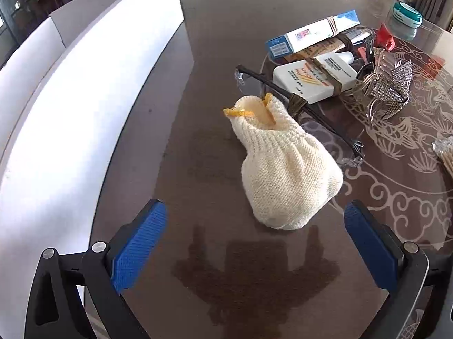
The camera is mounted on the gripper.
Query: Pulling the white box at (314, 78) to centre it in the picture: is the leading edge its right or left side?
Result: left
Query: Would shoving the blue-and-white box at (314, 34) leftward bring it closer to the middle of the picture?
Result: yes
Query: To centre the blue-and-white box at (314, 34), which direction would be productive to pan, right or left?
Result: right
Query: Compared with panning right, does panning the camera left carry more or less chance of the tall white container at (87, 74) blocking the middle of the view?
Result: more
